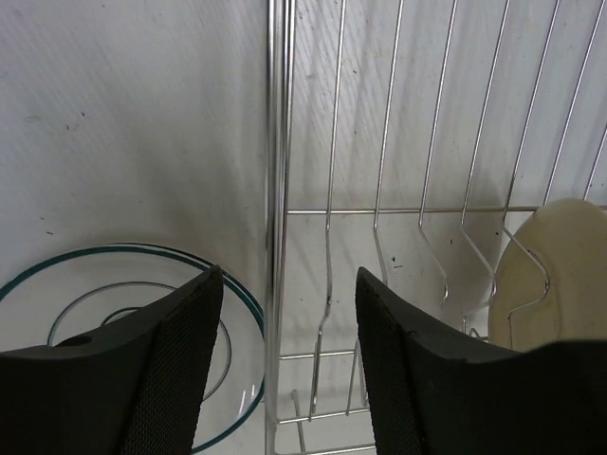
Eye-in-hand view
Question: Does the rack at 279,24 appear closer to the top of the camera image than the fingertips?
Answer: Yes.

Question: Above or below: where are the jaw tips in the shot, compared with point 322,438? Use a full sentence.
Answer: In the shot, the jaw tips are above point 322,438.

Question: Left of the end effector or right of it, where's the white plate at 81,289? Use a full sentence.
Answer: In this image, the white plate at 81,289 sits on the gripper's left.

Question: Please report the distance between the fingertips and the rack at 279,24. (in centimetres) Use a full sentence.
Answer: The distance separating the rack at 279,24 from the fingertips is 14.0 cm.

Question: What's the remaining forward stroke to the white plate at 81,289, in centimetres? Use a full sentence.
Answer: Counting only the direction the gripper points, the white plate at 81,289 is ahead of the jaw tips by 3.9 cm.

